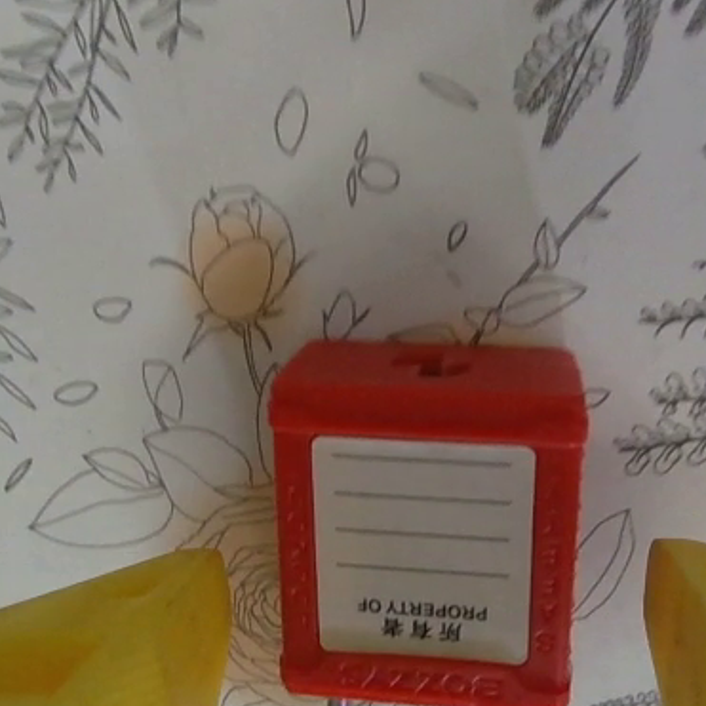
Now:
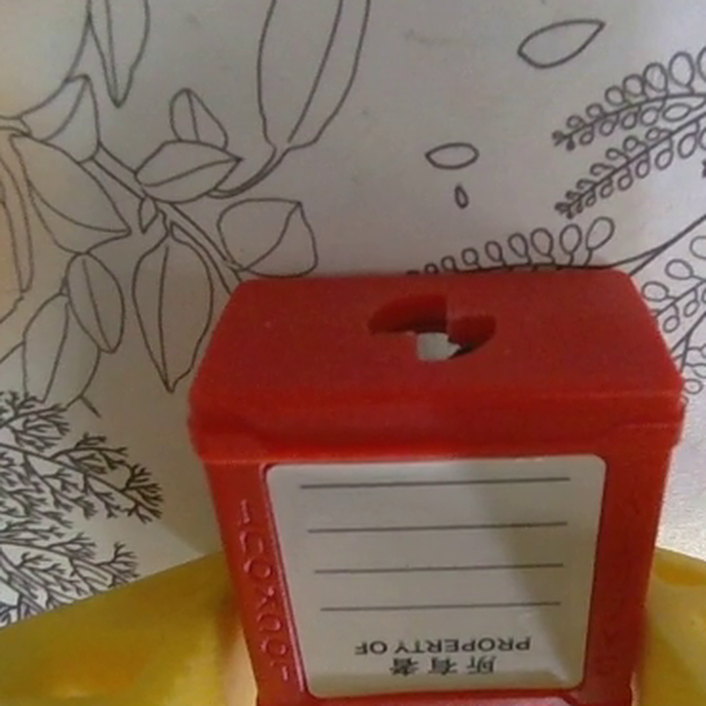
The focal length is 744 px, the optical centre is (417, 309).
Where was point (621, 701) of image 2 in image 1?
on the gripper
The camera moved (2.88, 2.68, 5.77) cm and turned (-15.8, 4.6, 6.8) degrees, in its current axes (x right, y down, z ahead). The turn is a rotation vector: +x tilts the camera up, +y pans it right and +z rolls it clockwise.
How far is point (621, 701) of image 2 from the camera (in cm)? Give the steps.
Match in image 1: it moves with the camera, so can't triangulate
Estimated depth ≈ 7.5 cm
